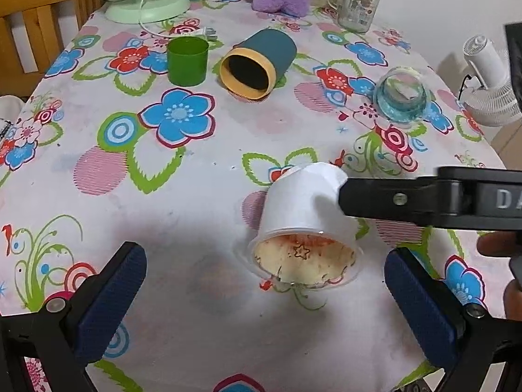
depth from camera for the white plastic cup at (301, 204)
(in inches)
6.9
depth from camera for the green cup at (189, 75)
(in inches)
12.9
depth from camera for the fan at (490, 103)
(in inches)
25.7
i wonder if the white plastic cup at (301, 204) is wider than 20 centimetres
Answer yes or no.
No.
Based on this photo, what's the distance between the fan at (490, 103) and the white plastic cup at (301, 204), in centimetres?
83.8
